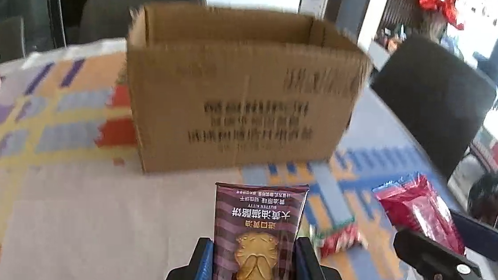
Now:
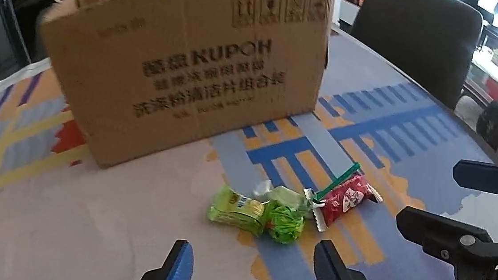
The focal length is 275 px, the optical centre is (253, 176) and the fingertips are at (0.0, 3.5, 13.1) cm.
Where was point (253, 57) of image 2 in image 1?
[291, 114]
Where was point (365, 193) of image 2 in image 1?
[355, 240]
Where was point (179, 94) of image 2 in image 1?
[227, 131]
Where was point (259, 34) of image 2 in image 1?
[301, 98]
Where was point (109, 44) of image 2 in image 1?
[181, 81]
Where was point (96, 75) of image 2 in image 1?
[165, 102]
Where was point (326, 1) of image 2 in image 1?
[360, 81]
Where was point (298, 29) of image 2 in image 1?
[333, 100]
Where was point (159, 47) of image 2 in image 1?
[221, 93]
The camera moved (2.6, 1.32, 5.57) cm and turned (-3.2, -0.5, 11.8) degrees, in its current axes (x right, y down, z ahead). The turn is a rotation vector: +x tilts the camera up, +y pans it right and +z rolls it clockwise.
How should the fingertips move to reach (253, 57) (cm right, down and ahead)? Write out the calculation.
Match in image 1: (291, 114)
Lens distortion: too large to triangulate
Depth ≈ 20.7 cm
Right of the camera ≈ 0.0 cm
Down from the camera ≈ -9.6 cm
Offset = (right, down, depth) - fingertips = (0.0, -9.6, 20.7) - (0.0, 3.5, 13.1) = (0.0, -13.1, 7.6) cm
Would closing now pinch that exact spot? no
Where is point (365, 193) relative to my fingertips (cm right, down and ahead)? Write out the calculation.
Match in image 1: (355, 240)
Lens distortion: small
With the camera's turn undone = (355, 240) rotated by (3.2, 0.5, -11.8) degrees = (366, 202)
Disparity in y = 202 - 193 = 9 px, too small to triangulate
Depth ≈ 19.7 cm
Right of the camera ≈ 8.6 cm
Down from the camera ≈ 1.3 cm
Offset = (right, down, depth) - fingertips = (8.6, 1.3, 19.7) - (0.0, 3.5, 13.1) = (8.6, -2.2, 6.6) cm
Would closing now pinch that exact spot? no
